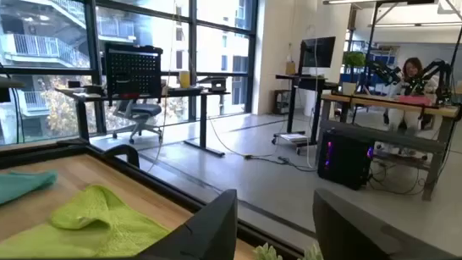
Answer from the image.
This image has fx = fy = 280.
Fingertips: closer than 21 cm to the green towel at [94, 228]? no
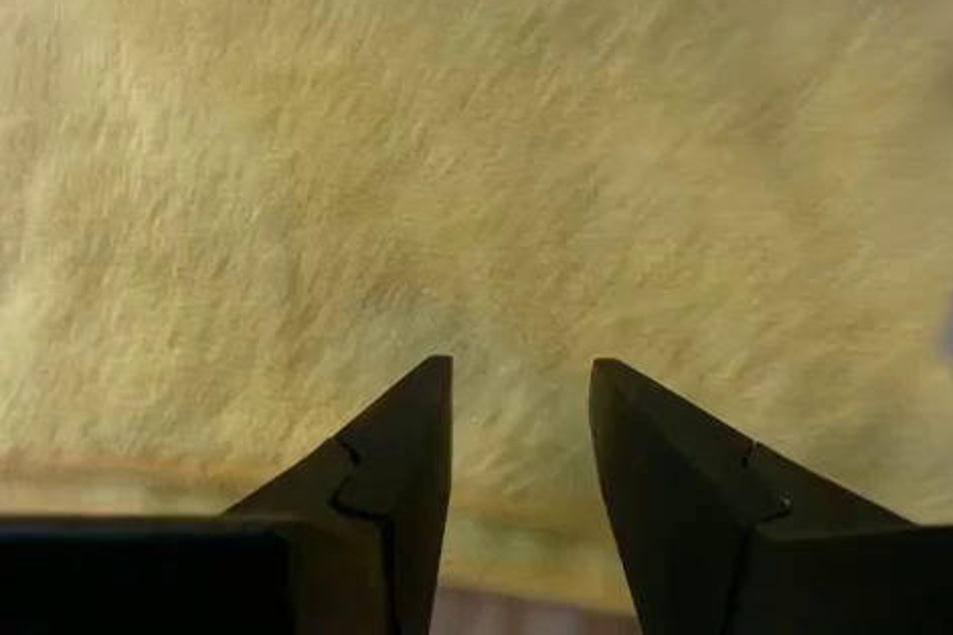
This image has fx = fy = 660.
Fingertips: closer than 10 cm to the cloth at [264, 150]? yes
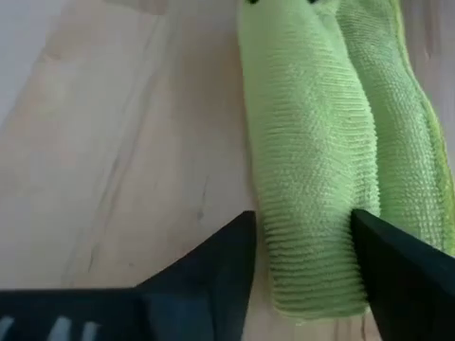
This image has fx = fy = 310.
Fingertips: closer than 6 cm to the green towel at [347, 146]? yes
